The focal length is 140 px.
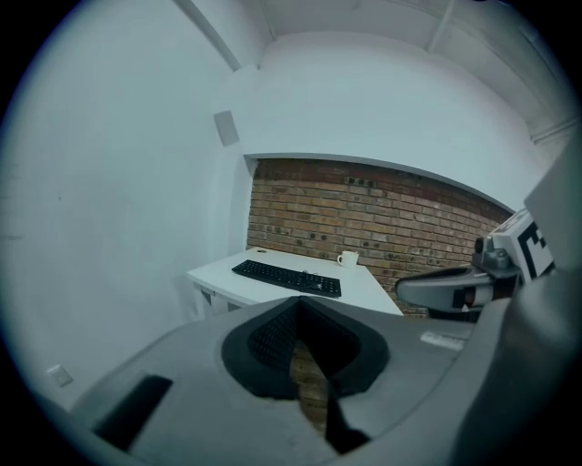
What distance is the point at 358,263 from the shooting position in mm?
869

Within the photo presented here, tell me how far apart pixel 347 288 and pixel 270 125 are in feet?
3.43

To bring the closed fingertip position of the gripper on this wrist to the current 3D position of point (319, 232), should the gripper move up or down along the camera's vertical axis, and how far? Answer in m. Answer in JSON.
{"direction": "up", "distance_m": 0.048}

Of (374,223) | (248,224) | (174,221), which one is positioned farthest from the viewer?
(248,224)

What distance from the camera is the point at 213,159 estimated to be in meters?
0.76

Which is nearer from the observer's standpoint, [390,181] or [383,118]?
[383,118]

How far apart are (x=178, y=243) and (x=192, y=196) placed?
27.6 centimetres

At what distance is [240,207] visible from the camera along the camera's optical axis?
932mm

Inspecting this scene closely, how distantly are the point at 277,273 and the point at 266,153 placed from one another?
75.0 centimetres

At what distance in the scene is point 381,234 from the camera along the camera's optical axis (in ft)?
2.71

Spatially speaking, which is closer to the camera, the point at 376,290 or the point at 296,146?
the point at 376,290

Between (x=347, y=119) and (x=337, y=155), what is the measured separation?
0.24 metres

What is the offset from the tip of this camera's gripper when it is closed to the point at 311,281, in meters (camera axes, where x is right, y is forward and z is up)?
(0.059, 0.402, -0.140)

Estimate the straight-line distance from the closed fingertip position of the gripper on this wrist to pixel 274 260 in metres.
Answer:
0.69

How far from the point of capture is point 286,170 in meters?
0.94

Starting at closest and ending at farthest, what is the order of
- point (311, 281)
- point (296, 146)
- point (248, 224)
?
point (311, 281) → point (296, 146) → point (248, 224)

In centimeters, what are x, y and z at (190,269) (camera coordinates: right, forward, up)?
(-63.0, 70.6, -23.3)

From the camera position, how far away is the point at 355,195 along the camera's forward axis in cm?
85.2

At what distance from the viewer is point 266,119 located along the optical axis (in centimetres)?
77.1

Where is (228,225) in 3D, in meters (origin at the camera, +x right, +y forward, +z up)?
(-0.424, 0.843, 0.042)

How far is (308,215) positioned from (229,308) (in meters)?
0.94

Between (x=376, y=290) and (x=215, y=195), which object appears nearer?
(x=376, y=290)

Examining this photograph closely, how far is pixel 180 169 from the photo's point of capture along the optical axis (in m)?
0.56

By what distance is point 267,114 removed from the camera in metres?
0.76

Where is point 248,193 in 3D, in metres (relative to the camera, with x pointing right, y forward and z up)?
(-0.343, 0.993, 0.290)

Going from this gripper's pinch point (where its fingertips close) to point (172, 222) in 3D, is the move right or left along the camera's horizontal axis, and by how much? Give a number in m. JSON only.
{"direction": "left", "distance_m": 0.634}

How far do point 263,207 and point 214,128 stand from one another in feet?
2.12
